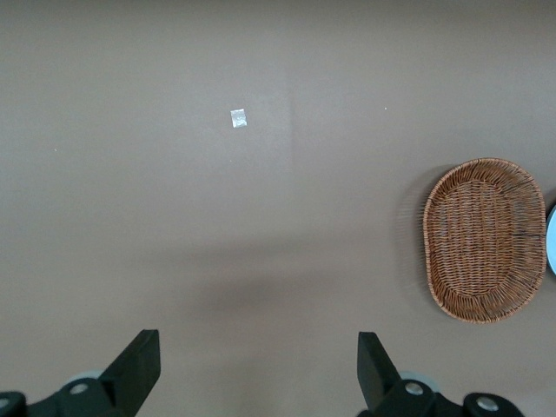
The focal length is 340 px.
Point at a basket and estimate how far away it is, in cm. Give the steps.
Location: (483, 219)
Edge pixels: (483, 158), (486, 321)
Size in the image = √((486 − 483)² + (321 − 158)²) = 163 px
True size ≈ 29.3 cm
Depth = focal length × true size ÷ size in the image = 340 × 29.3 ÷ 163 = 61.1 cm
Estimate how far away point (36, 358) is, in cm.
61.4
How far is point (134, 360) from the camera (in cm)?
11.5
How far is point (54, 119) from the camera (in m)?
0.571
